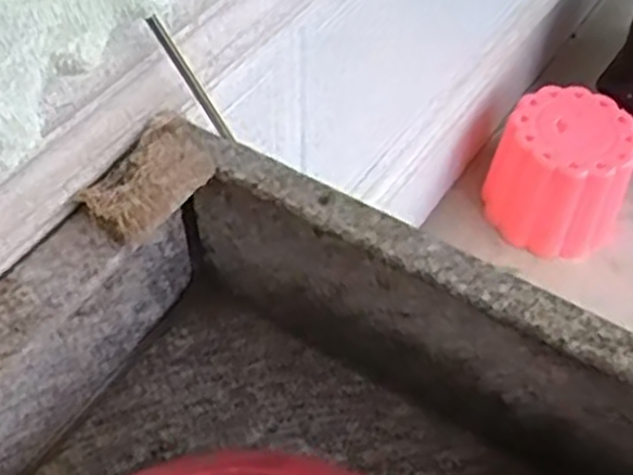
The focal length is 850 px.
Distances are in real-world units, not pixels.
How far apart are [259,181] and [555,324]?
0.852 ft

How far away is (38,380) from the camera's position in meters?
0.718

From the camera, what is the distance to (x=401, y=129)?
1.239m

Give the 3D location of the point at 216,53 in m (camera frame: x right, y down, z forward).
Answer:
(-0.088, -0.161, 0.742)

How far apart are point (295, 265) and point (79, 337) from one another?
0.199 metres

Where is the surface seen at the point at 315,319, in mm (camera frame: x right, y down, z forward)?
(-1, 79, 823)

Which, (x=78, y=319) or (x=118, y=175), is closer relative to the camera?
(x=118, y=175)

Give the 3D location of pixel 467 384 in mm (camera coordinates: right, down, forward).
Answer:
(132, 128, 739)

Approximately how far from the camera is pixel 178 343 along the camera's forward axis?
846 millimetres

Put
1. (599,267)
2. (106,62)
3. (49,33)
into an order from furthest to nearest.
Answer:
1. (599,267)
2. (106,62)
3. (49,33)

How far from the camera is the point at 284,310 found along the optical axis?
0.839 m

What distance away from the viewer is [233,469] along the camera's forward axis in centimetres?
64.3

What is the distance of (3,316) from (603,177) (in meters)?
1.085

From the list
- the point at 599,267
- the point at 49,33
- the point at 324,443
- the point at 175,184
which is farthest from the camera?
the point at 599,267

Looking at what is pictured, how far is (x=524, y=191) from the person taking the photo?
1508mm

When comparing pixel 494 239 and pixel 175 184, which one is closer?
pixel 175 184

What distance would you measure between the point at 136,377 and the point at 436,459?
296 mm

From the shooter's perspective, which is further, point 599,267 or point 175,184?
point 599,267

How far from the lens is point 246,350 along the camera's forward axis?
83.7 centimetres

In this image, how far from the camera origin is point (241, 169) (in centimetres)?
70.5

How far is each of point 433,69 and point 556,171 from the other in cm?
32.9

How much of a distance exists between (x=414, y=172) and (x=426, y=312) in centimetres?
65.5

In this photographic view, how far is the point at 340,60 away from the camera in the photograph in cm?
96.2
